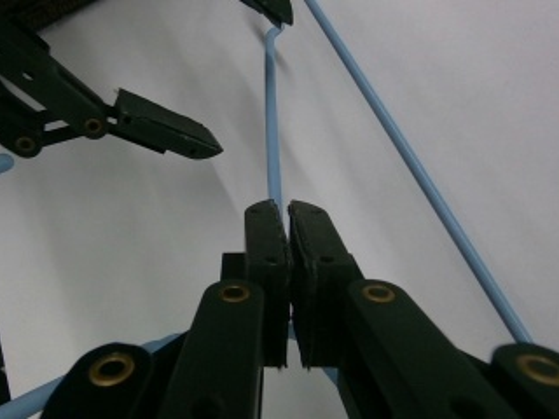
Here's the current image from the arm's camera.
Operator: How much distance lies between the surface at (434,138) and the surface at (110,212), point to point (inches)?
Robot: 6.3 in or so.
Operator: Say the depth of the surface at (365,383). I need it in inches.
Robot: About 2.6 in from the camera.
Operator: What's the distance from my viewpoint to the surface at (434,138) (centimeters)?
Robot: I'd estimate 17.8 cm.
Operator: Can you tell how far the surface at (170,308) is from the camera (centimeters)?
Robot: That's 17.0 cm.
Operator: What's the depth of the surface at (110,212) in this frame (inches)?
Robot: 7.5 in, roughly.
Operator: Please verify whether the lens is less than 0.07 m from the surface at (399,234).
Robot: No.
